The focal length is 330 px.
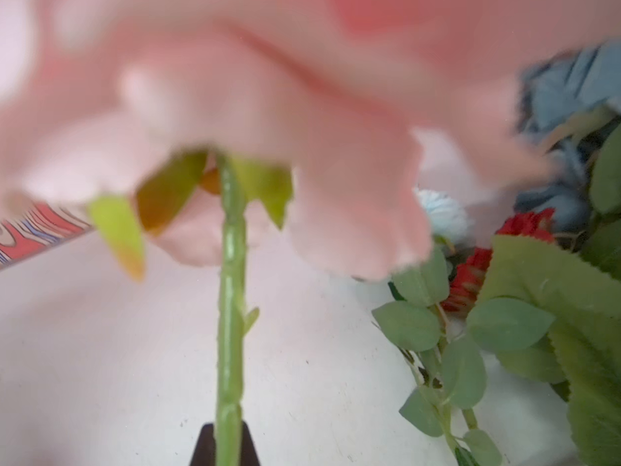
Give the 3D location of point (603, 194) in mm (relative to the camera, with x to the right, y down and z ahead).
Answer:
(167, -21, 253)

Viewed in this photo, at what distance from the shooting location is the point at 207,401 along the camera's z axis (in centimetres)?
29.6

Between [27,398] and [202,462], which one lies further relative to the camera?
[27,398]

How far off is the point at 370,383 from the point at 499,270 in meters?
0.120

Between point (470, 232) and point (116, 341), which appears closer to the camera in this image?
point (470, 232)

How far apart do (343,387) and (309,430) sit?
0.042m

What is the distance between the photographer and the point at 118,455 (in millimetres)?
285

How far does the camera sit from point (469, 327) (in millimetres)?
239

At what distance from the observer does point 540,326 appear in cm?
22.8

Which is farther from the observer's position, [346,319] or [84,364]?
[84,364]

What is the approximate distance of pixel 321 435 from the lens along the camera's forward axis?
0.871ft

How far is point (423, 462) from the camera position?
0.246m

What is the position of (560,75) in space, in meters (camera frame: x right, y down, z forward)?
(0.148, -0.091, 0.261)

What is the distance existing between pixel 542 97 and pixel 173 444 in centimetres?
38.0

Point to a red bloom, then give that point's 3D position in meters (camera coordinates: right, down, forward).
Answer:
[469,278], at (0.097, 0.029, 0.249)

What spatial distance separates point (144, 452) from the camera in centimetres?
28.3

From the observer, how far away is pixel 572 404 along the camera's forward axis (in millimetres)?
207

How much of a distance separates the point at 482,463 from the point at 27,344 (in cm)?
53.3
